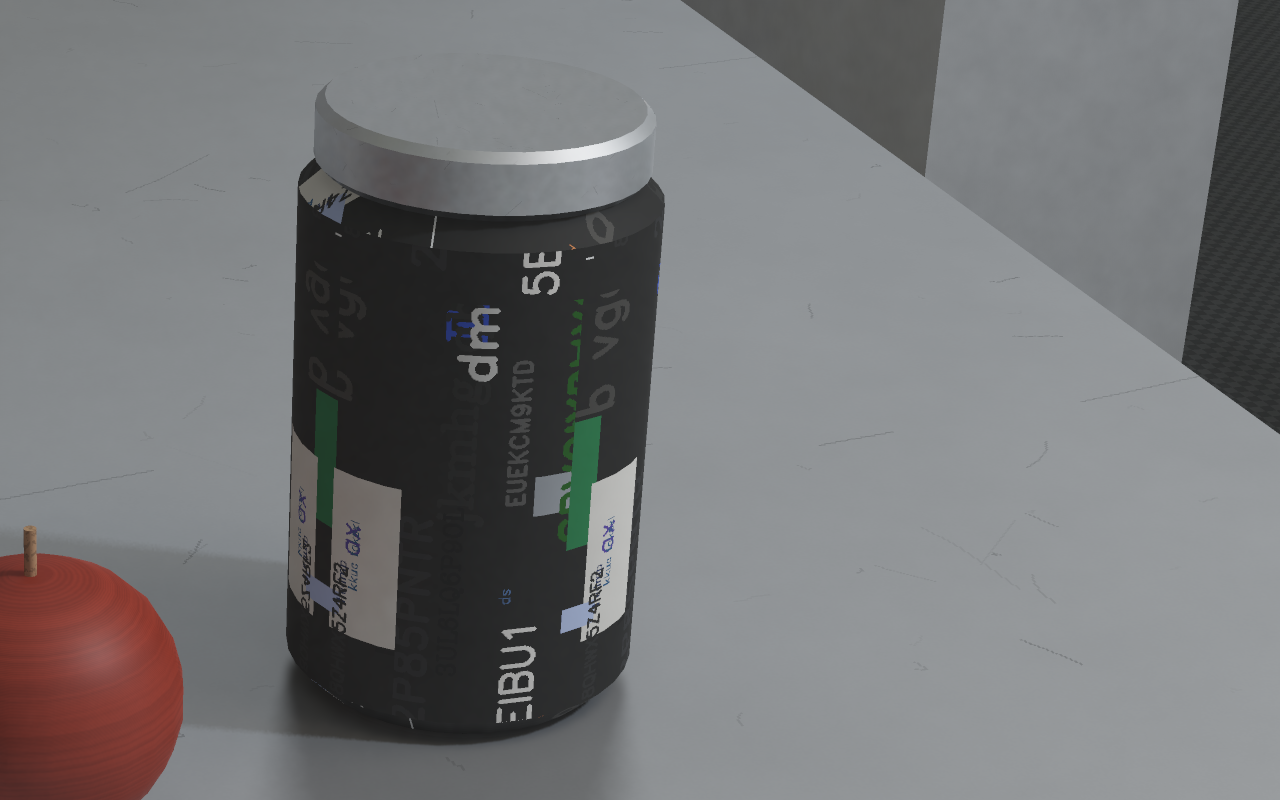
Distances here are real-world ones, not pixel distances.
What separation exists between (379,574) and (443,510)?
0.074 ft

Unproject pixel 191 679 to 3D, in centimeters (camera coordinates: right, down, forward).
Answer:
(-10.2, 6.3, 65.2)

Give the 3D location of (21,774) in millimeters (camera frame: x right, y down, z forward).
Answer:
(-120, 72, 557)

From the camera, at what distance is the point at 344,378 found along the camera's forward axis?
609mm

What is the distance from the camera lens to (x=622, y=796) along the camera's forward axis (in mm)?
619

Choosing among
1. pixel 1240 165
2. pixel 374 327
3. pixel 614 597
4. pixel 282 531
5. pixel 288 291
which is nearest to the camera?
pixel 374 327

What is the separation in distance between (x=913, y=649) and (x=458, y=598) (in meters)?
0.128

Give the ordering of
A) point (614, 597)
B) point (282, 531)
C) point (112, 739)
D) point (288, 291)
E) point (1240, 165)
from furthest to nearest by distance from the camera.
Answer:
point (1240, 165) → point (288, 291) → point (282, 531) → point (614, 597) → point (112, 739)

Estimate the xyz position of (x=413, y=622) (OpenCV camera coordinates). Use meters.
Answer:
(-0.049, 0.048, 0.622)

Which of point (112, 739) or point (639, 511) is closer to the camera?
point (112, 739)

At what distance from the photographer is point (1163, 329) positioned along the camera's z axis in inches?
114.08

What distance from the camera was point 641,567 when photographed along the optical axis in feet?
2.365

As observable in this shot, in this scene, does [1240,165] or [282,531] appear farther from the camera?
[1240,165]

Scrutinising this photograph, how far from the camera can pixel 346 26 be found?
3.746ft

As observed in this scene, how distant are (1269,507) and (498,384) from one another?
0.272 m

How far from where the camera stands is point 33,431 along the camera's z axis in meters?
0.769

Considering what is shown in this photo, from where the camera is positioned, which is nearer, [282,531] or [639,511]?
[639,511]

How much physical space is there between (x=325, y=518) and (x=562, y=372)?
2.55 inches

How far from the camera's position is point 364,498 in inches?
24.24

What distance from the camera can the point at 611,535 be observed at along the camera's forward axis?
2.074ft

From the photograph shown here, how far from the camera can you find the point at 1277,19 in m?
4.838

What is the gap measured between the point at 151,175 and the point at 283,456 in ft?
0.746

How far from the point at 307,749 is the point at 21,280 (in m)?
0.289
